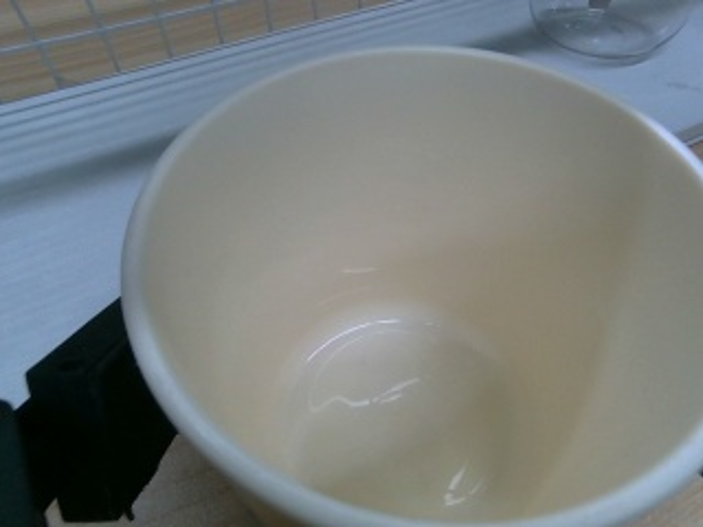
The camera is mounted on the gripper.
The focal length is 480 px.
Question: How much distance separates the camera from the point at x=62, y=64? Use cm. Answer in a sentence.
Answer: Measured from the camera, the point at x=62, y=64 is 25.3 cm away.

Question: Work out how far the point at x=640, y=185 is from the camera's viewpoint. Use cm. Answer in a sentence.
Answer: The point at x=640, y=185 is at a depth of 8.1 cm.

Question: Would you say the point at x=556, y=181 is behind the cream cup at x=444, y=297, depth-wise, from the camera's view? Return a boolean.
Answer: False

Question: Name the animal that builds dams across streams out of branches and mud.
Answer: The beaver builds dams out of branches and mud.

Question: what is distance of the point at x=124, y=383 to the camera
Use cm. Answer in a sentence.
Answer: In this image, the depth of the point at x=124, y=383 is roughly 7.0 cm.

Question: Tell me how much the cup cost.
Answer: Can't tell from the photo.

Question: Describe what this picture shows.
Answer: A cream-coloured cup is seen from above, with black gripper parts at the lower left, a pale surface behind it, part of a clear glass object at the top right and a wire grid at the top left.

